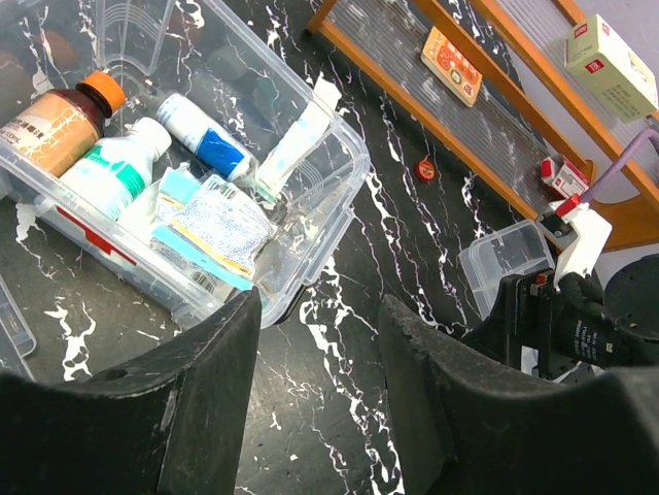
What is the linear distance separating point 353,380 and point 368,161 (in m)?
0.21

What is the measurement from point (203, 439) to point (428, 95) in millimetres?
532

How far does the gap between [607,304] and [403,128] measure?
316 millimetres

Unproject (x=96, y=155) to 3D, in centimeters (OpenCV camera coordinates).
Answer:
(-15.5, -6.5, 27.5)

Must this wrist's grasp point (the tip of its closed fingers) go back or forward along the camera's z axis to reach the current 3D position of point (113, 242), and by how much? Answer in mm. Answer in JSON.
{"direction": "forward", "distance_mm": 51}

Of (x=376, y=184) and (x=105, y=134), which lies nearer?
(x=105, y=134)

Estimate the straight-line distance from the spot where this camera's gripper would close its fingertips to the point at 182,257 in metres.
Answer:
0.17

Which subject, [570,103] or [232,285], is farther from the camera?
[570,103]

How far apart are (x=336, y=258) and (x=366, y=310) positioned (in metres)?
0.06

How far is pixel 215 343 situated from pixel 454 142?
0.48m

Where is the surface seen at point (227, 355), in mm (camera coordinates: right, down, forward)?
(-24, 27, 103)

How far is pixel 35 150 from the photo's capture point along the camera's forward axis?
25.5 centimetres

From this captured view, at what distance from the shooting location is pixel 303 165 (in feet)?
1.08

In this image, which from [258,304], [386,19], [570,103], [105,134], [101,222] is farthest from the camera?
[386,19]

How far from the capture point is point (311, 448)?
1.151 ft

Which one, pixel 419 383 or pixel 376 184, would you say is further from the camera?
pixel 376 184

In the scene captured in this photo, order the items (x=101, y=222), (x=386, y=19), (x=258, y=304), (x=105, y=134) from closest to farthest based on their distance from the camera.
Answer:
1. (x=258, y=304)
2. (x=101, y=222)
3. (x=105, y=134)
4. (x=386, y=19)

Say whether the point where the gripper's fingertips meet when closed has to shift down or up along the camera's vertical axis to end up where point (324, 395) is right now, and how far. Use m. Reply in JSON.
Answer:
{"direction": "down", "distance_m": 0.113}

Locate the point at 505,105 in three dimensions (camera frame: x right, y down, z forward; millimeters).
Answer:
(287, -227, 629)

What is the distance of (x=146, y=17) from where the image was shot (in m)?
0.28

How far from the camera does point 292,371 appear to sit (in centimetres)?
35.8

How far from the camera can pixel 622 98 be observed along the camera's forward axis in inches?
16.50

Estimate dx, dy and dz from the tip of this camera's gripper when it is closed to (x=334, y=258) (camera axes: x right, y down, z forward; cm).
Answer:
(1.4, -1.1, 25.7)

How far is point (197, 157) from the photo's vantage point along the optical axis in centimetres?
35.2

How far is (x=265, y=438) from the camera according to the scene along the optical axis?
33.2 centimetres

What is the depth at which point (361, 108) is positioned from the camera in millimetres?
473

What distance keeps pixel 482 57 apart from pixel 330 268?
0.40 metres
